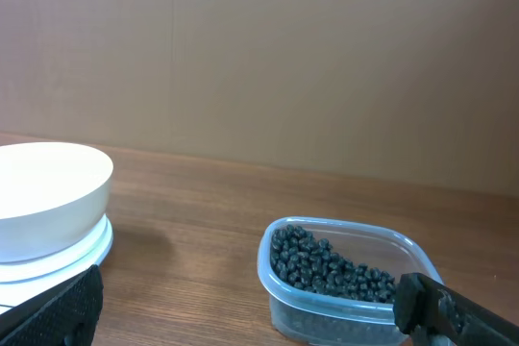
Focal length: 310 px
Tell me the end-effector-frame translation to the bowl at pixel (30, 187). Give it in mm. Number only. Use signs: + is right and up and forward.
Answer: [-271, -100, 256]
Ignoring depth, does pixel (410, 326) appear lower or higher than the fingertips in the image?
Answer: lower
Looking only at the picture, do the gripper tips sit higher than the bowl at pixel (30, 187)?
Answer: no
